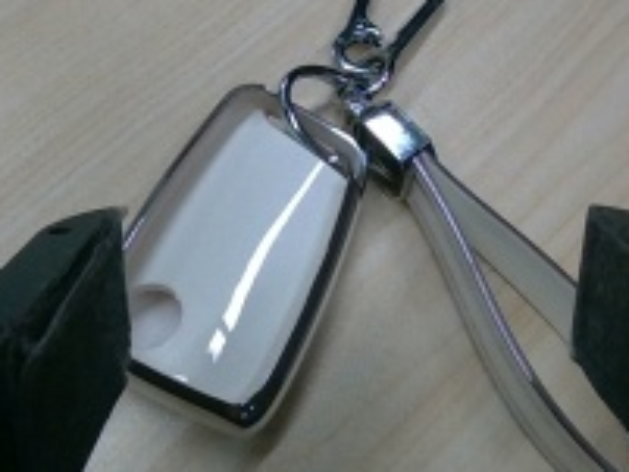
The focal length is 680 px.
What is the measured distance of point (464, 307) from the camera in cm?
13.8

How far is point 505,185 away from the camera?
15.3 centimetres

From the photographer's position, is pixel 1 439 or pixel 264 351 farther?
pixel 264 351

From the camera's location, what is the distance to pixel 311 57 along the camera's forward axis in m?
0.167

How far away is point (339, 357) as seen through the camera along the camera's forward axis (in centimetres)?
13.6

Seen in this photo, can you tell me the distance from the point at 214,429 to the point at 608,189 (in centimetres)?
10.0

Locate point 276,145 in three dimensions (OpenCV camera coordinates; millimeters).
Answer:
(-8, -19, 144)

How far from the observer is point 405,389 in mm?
134

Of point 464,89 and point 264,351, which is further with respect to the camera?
point 464,89

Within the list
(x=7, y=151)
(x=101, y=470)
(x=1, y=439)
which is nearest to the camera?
(x=1, y=439)

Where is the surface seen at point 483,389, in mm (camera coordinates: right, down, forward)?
(33, 30, 135)

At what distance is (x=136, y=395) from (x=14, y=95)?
7.9 centimetres

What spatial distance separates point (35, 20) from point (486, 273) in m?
0.126

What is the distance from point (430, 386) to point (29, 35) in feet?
0.417

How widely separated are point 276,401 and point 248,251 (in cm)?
2.9

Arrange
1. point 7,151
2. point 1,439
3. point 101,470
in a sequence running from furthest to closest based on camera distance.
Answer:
1. point 7,151
2. point 101,470
3. point 1,439

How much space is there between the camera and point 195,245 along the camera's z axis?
0.443 feet

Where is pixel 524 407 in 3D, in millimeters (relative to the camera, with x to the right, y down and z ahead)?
(39, 32, 128)

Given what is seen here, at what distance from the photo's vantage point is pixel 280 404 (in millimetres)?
132

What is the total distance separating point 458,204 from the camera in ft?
0.463

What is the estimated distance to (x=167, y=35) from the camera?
16.8cm

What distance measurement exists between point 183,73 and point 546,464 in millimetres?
116

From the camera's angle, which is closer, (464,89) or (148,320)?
(148,320)
